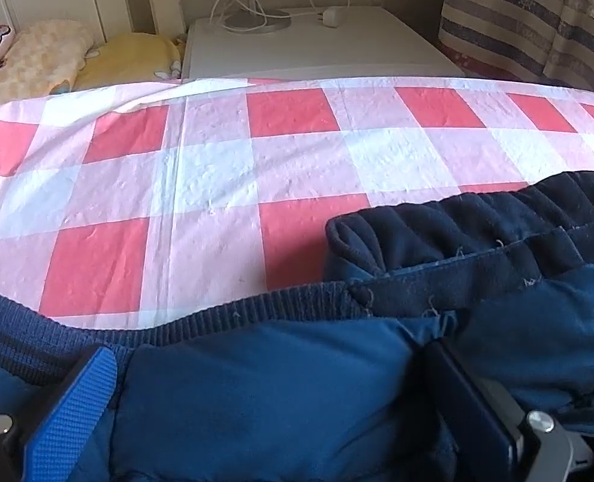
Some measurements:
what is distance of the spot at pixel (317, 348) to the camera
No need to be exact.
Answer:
4 inches
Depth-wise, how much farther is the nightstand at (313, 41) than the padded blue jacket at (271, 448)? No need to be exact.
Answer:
23 inches
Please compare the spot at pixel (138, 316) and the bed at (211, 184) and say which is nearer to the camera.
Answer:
The spot at pixel (138, 316)
